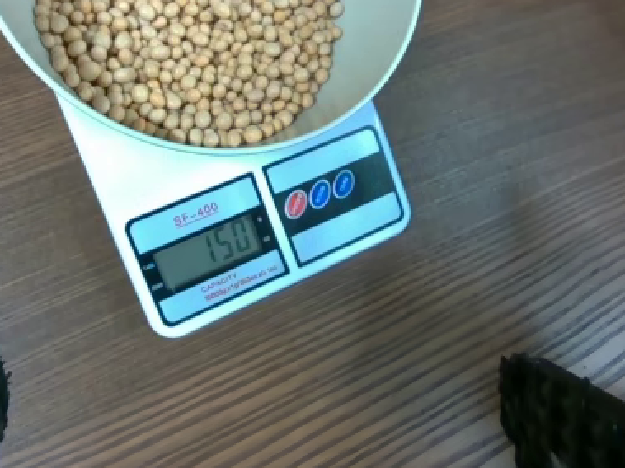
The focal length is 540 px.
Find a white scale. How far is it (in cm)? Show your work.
Location: (238, 223)
Edges: (109, 222), (377, 115)
Apparent span = √((377 - 109)² + (222 - 115)²) = 289 px
Actual span ≈ 15.0 cm
Distance from the camera = focal length × actual span / apparent span = 540 × 15.0 / 289 = 28.0 cm
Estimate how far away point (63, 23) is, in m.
0.22
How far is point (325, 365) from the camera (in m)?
0.29
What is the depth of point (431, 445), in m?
0.30
